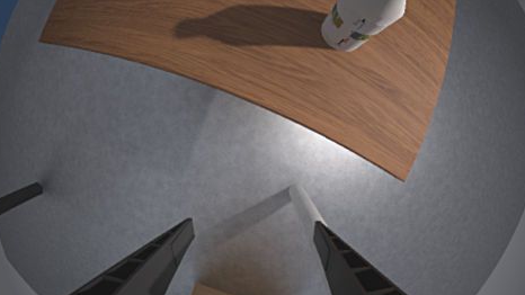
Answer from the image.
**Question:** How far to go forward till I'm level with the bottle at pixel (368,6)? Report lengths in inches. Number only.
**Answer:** 1.6

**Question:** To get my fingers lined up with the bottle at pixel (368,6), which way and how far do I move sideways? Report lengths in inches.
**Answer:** 4.5 to the right

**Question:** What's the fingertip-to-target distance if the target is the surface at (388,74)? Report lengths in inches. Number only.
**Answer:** 13.0

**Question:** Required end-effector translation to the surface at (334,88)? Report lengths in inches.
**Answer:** 4.4 to the right, 5.5 up, 6.8 forward

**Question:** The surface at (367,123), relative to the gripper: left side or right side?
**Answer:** right

